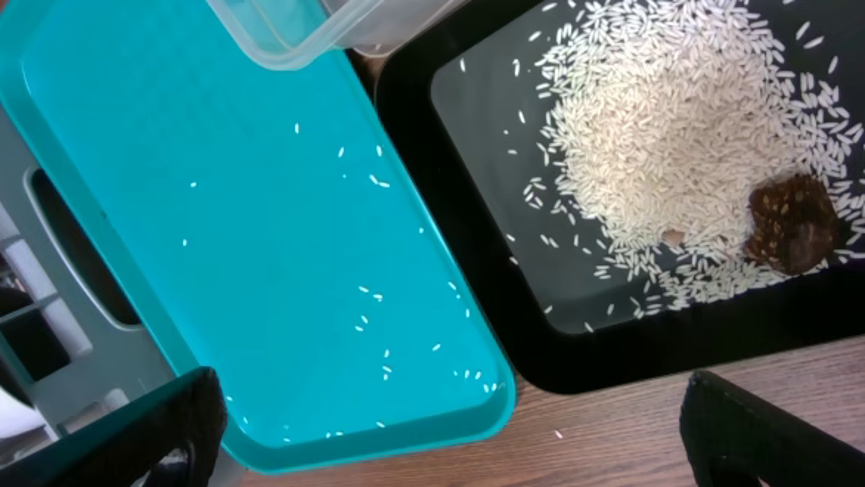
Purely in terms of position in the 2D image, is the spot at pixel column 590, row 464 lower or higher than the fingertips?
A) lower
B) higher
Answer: A) lower
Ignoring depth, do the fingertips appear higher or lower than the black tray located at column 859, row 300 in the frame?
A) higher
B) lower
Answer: B) lower
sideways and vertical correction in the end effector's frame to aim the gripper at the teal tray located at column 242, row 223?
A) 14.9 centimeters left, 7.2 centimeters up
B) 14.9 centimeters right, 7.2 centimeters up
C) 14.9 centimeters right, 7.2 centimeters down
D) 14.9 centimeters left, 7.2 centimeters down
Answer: D) 14.9 centimeters left, 7.2 centimeters down
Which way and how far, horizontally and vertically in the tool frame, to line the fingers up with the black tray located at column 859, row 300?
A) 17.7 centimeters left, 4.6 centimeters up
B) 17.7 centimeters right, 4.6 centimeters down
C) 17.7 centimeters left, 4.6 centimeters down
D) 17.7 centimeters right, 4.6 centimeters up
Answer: B) 17.7 centimeters right, 4.6 centimeters down
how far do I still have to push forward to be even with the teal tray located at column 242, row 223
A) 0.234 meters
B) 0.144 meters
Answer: A) 0.234 meters
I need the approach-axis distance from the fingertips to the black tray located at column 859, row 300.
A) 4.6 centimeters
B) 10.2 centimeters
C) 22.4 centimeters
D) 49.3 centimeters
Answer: B) 10.2 centimeters
